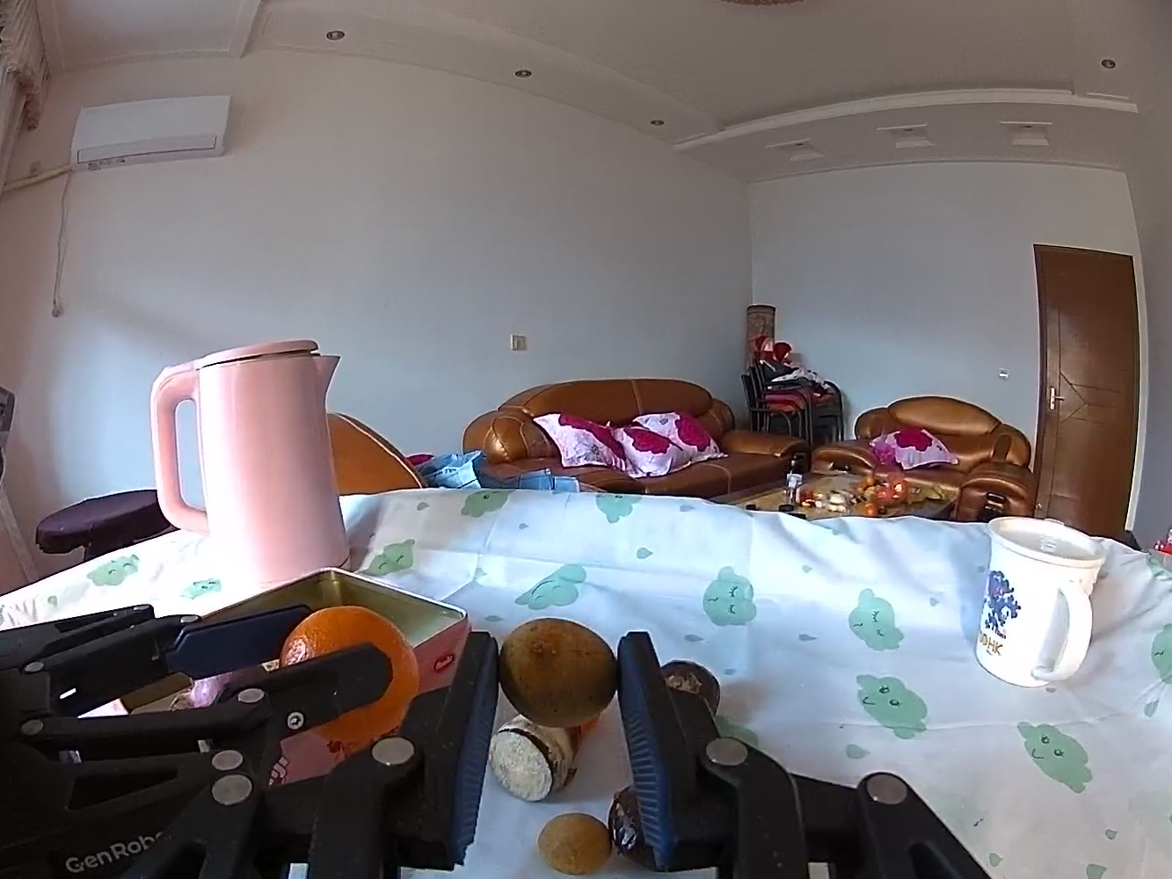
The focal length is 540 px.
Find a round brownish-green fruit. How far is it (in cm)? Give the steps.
Location: (558, 674)
Edges: (555, 727), (561, 619)
Size in the image = sqrt((561 - 555)^2 + (727 - 619)^2) = 108 px
Actual size: about 2.4 cm
Depth = focal length * actual size / size in the image = 540 * 2.4 / 108 = 12.0 cm
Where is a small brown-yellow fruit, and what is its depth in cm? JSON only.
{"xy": [573, 846], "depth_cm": 17.2}
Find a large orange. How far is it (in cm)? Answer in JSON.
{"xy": [338, 627], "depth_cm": 16.2}
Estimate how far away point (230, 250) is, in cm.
200.3
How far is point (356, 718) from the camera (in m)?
0.15
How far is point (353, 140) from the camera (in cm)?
221.5
